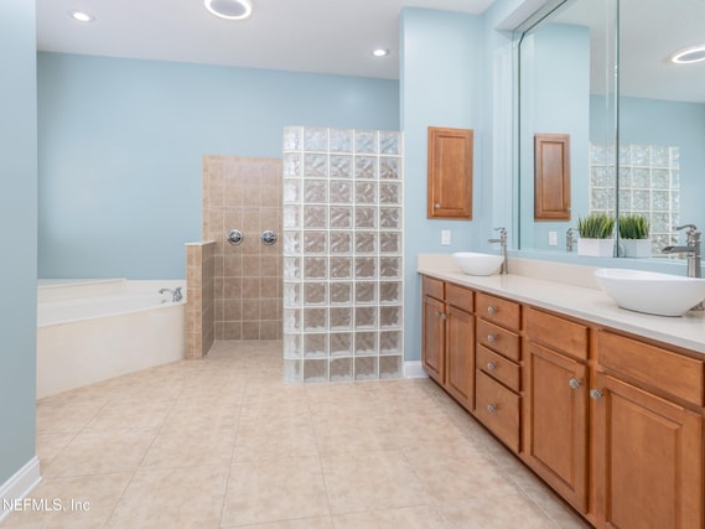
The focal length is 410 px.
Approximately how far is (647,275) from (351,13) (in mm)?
2715

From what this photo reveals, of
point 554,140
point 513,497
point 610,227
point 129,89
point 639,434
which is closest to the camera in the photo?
point 639,434

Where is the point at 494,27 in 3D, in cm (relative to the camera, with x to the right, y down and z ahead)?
(102, -170, 293)

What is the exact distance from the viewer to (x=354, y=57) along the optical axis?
3905 mm

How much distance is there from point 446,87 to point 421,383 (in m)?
2.22

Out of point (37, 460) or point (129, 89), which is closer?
point (37, 460)

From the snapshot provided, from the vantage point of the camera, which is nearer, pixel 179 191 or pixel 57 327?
pixel 57 327

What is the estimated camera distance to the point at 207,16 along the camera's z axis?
3189 millimetres

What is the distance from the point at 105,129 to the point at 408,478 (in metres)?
4.11

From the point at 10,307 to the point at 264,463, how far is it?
1220 millimetres

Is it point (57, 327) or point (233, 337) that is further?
point (233, 337)

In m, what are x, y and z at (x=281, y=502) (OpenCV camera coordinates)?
(-0.28, 0.94, 1.61)

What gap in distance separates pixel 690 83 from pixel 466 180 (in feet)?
5.02

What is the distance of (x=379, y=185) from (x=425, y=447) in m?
1.82

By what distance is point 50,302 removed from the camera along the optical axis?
355 cm

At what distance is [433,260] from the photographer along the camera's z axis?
3.08 m

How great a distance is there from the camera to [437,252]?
3107mm

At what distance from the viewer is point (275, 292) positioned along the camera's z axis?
4.30 metres

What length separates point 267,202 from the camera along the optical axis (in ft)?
13.9

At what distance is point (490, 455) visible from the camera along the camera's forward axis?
198 centimetres

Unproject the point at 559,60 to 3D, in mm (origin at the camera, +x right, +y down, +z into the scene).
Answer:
(1274, -1259, 2514)

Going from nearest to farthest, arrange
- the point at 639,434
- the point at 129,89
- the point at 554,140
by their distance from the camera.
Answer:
the point at 639,434 → the point at 554,140 → the point at 129,89

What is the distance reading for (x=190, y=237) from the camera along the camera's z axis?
4136 millimetres
